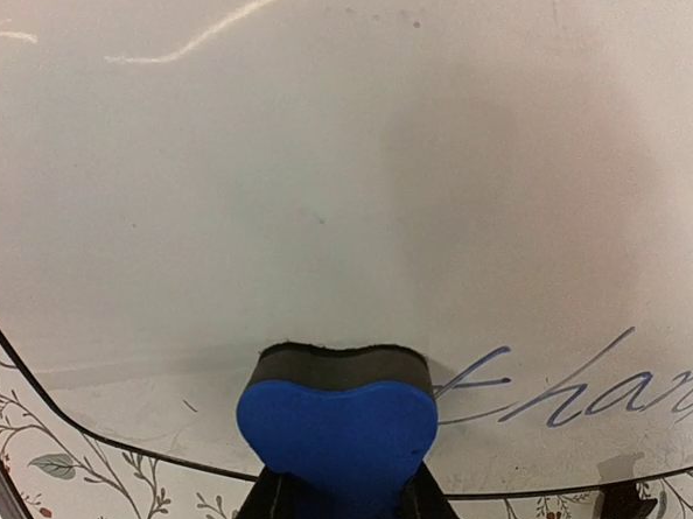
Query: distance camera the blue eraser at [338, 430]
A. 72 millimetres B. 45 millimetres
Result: A.
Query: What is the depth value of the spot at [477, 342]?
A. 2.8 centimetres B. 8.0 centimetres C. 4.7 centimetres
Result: B.
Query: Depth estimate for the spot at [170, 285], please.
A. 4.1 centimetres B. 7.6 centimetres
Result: B.
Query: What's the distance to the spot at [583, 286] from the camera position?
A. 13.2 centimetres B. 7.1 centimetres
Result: B.
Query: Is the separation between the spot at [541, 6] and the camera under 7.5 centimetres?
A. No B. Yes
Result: B.
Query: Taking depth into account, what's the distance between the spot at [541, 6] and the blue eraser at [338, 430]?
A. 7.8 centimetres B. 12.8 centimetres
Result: A.
